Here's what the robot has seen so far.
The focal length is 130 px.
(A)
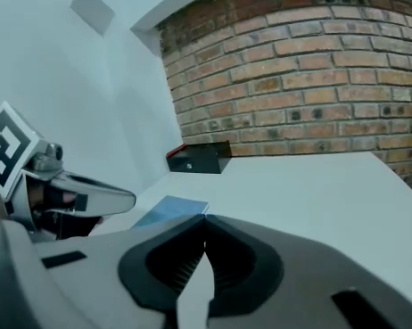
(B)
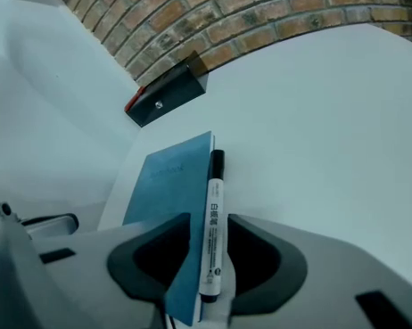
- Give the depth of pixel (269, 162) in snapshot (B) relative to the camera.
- 13.1cm
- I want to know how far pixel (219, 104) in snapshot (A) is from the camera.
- 50.8cm
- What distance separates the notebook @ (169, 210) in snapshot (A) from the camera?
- 33.6cm
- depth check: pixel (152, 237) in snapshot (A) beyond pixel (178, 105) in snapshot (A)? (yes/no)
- no
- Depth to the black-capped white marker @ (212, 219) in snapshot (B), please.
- 12.9cm
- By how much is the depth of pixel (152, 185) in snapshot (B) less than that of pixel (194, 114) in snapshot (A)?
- 38.0cm
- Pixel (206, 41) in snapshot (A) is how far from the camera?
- 40.9cm
